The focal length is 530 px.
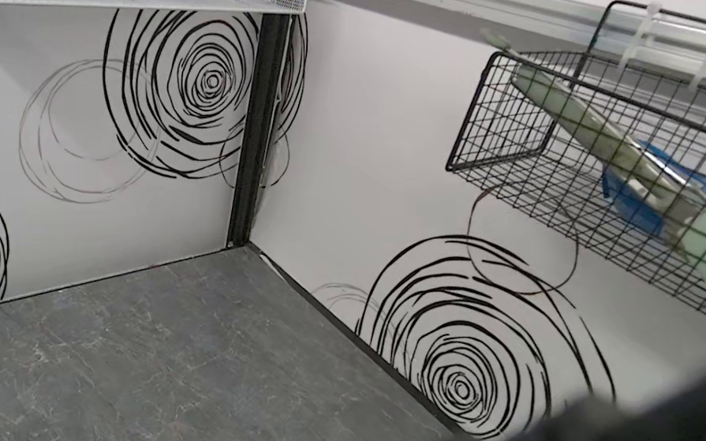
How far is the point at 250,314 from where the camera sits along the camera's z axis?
0.72 meters

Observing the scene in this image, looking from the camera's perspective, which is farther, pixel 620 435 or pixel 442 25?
pixel 442 25

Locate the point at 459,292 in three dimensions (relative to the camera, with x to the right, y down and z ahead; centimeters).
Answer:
(11.9, 8.5, 69.8)

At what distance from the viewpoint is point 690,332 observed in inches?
21.89

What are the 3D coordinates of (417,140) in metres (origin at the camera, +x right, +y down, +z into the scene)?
(0.070, -0.090, 0.711)

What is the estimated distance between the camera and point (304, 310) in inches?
30.40

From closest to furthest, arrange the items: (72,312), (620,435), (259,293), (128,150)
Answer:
(620,435)
(72,312)
(128,150)
(259,293)

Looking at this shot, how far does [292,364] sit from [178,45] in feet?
1.42

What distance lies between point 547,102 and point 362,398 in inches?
15.31

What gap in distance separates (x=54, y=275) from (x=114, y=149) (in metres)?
0.20

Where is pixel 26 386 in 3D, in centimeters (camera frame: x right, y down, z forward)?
(-35.0, 16.9, 49.4)

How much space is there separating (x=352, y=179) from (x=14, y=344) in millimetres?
497

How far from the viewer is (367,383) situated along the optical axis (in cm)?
67.8

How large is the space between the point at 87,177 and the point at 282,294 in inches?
12.86

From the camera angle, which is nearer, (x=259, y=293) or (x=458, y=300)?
(x=458, y=300)

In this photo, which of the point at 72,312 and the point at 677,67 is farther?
the point at 72,312

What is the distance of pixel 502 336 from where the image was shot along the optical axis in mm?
669

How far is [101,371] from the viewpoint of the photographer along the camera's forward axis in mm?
550

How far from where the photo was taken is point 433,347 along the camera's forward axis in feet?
2.38

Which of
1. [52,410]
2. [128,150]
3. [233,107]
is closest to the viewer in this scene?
[52,410]

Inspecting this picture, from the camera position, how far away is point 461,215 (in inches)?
27.05

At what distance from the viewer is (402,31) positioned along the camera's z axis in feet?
2.30

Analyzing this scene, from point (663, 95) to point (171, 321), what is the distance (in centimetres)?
54.0
